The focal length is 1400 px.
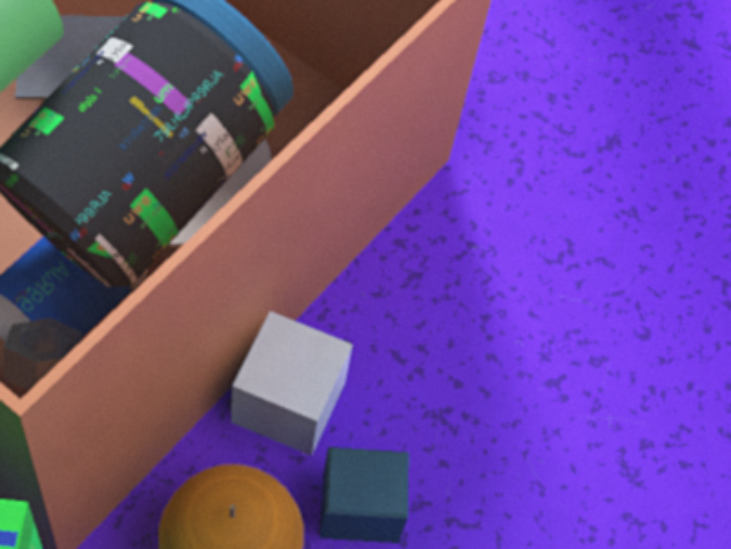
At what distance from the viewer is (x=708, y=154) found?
0.798 meters

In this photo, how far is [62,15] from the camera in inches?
31.31

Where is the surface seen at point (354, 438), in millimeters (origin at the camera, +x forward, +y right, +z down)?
(693, -5, 81)

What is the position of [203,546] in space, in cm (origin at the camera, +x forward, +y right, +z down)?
(60.2, -6.9, 11.6)

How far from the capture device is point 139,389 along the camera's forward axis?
1.931 ft

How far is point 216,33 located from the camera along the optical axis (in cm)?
61.6

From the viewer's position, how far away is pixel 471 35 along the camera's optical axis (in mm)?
668

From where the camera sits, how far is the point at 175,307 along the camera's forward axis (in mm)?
564

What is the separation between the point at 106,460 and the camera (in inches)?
24.04

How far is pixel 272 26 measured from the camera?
2.605ft

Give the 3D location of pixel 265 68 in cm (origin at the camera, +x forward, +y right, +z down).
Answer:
(62.5, -4.5, -9.2)

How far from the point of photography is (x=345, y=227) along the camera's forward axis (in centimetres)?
69.2
